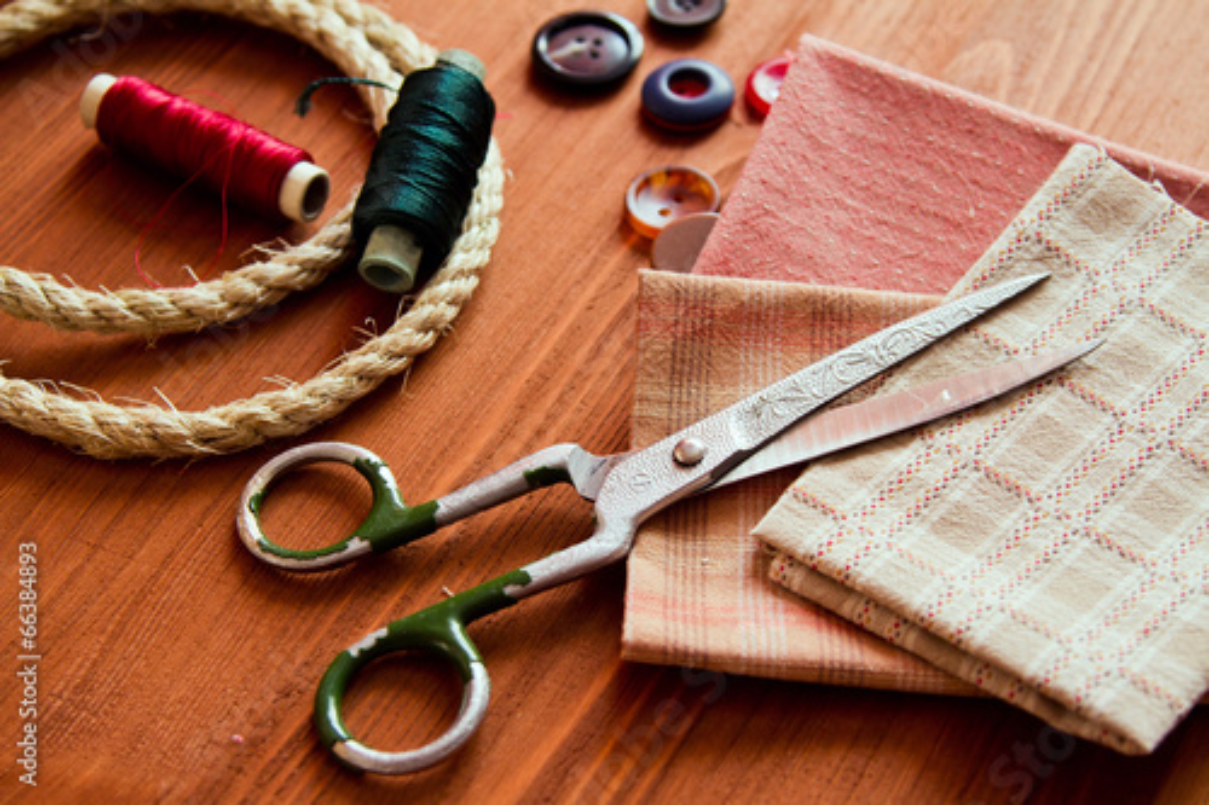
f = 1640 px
**What's the grasp width for the dark green thread spool located at column 424, row 172?**
About 2.6 centimetres.

**Is the red thread spool located at column 204, row 146 or is the folded fabric located at column 714, row 528 the farther one from the camera?**
The red thread spool.

**I want to know how far the dark green thread spool located at column 424, row 172 is from the folded fabric located at column 714, row 528.**
About 11.8 centimetres.

**Looking at this photo, what's the depth of the dark green thread spool located at column 424, row 172?**
About 40.5 centimetres.

**Give me a length estimate for the metal scissor blade located at column 777, row 409.**
About 11.0 centimetres.

**Tell me if the red thread spool located at column 204, row 146 is wider than 0.9 centimetres.**
Yes.

